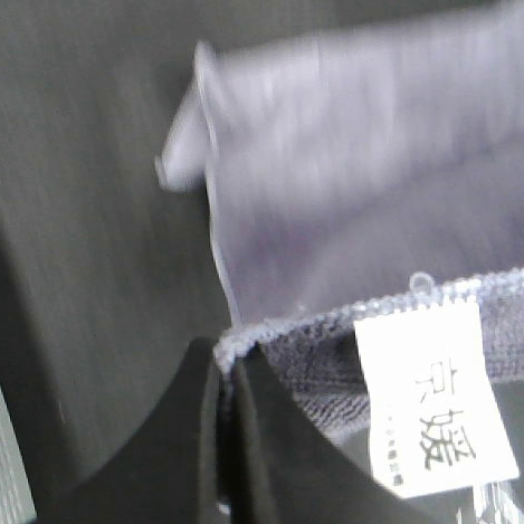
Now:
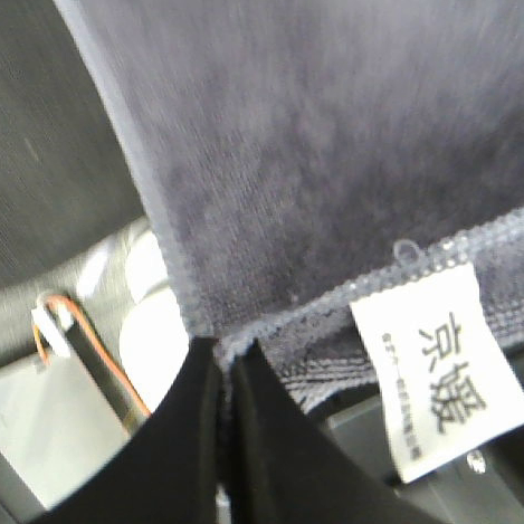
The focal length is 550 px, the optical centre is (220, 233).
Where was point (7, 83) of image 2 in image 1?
out of view
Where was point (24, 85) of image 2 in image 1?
out of view
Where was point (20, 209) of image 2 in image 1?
out of view
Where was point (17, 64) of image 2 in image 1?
out of view
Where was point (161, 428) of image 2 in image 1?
on the gripper
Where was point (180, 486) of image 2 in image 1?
on the gripper
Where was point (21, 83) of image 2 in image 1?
out of view
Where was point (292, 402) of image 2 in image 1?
on the gripper
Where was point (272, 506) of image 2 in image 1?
on the gripper
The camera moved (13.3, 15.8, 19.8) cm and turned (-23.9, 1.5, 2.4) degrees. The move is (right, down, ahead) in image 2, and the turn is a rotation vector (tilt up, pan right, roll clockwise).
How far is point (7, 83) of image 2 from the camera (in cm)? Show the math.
Match in image 1: out of view, so can't triangulate
Estimated depth ≈ 23.9 cm
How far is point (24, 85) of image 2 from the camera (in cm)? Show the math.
Match in image 1: out of view, so can't triangulate
Estimated depth ≈ 24.0 cm
